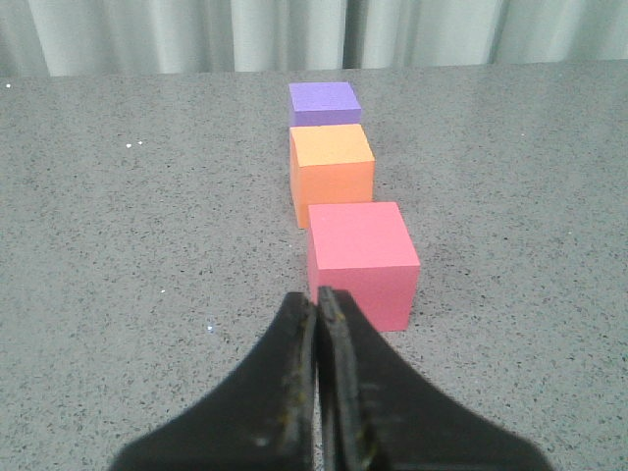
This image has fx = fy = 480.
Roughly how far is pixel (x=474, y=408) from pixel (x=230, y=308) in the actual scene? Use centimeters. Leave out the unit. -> 16.2
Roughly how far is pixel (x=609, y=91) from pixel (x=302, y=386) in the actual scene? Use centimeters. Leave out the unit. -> 68.4
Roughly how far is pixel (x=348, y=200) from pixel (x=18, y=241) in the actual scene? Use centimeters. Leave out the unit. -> 25.4
